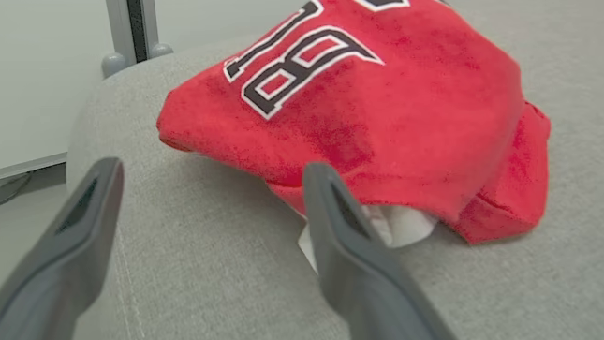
Operator: I want to know how far the jersey at <371, 96> is from the spot at pixel <43, 86>. Use centimeters. Reply in plain English.
Robot: The distance from the jersey at <371, 96> to the spot at pixel <43, 86> is 63.1 cm.
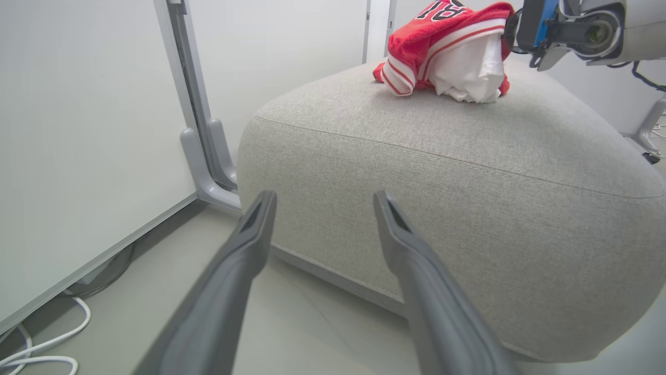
Operator: I want to know how far the spot at pixel <237, 29> is from the grey sofa at <417, 172>. Use centimeters. Reply in plain English.
Robot: The distance from the spot at pixel <237, 29> to the grey sofa at <417, 172> is 59.9 cm.
